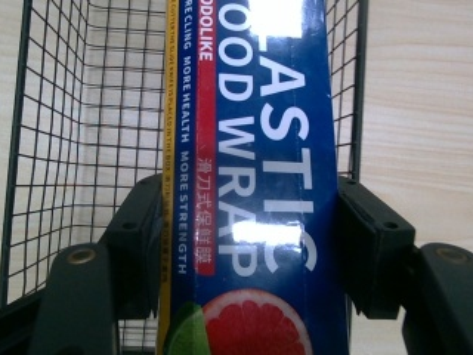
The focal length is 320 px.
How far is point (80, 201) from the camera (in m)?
0.207
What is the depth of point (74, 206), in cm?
20.6
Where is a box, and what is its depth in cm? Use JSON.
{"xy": [253, 298], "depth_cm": 7.2}
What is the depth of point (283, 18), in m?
0.089
